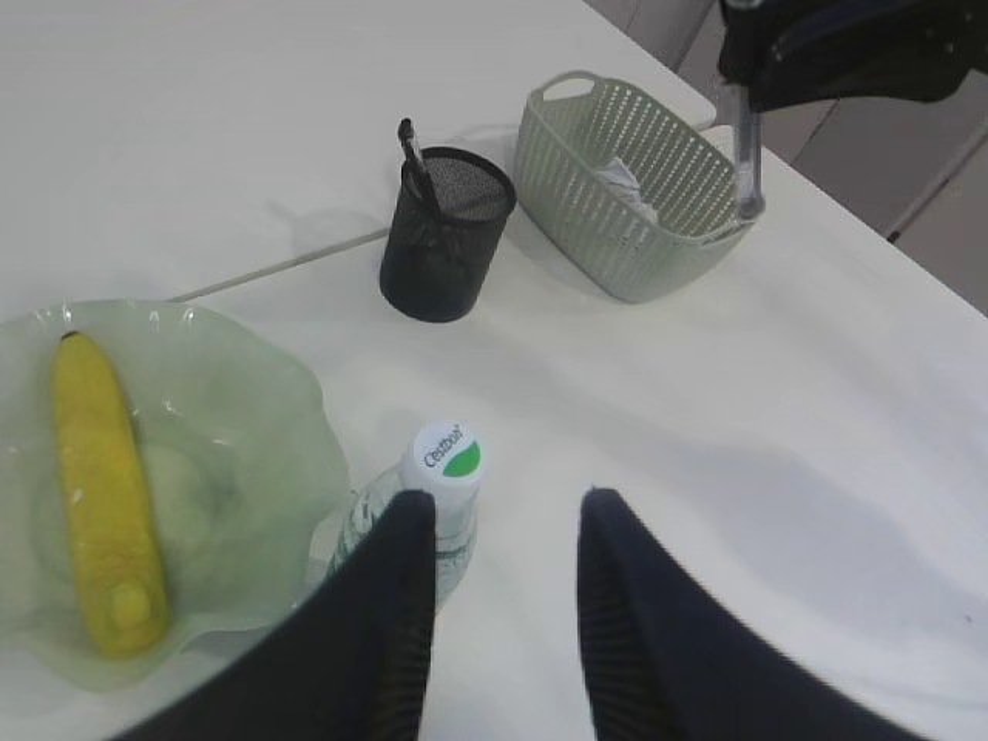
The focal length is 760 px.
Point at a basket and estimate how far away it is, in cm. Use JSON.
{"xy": [636, 258], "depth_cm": 62.3}
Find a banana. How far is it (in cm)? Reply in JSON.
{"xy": [118, 570], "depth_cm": 36.1}
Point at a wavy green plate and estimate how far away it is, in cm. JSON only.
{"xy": [244, 463], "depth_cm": 45.1}
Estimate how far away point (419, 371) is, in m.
0.548
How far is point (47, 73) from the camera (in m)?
0.640
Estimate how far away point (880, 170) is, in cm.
176.7
